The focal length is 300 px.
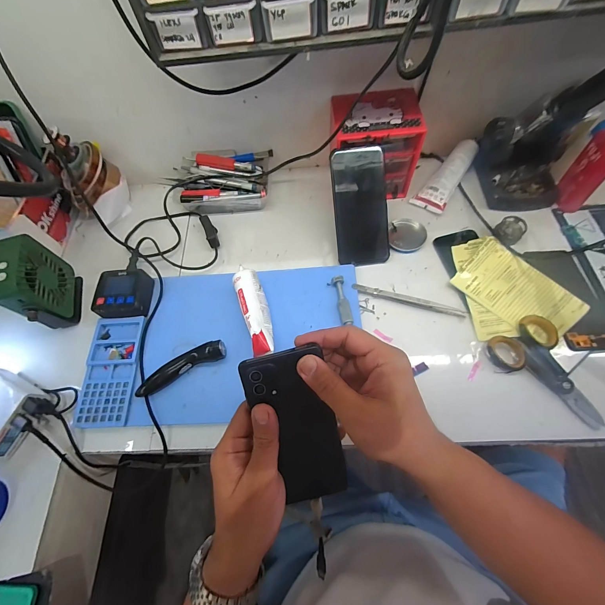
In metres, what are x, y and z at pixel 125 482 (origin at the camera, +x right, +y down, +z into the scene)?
(-0.323, 0.328, 0.524)

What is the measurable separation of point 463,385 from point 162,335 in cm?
41.2

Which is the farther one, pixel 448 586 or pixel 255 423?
pixel 448 586

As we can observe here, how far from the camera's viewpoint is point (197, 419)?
374 millimetres

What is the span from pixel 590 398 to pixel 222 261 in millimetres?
517

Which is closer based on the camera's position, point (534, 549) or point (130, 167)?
point (534, 549)

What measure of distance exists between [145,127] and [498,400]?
0.657 metres

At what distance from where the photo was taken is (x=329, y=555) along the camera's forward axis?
33.9cm

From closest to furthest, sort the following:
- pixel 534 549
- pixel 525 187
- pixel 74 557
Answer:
pixel 534 549, pixel 74 557, pixel 525 187

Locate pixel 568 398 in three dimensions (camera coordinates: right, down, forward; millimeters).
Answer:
(315, 115, 357)

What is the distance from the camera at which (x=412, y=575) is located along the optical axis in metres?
0.302

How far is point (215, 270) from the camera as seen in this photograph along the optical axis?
47.7 cm

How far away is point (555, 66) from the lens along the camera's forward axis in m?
0.451

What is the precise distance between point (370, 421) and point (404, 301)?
0.247 metres

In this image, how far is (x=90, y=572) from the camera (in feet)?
1.268

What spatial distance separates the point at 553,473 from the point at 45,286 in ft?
2.739

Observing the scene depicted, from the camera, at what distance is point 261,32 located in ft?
1.012

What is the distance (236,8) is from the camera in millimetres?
293

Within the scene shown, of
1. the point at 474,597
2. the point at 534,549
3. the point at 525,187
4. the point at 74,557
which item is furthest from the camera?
the point at 525,187

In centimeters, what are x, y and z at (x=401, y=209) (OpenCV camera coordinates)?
(16.8, -15.6, 51.7)

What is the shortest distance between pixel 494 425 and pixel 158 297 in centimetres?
48.6

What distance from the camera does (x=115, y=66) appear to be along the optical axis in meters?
0.440
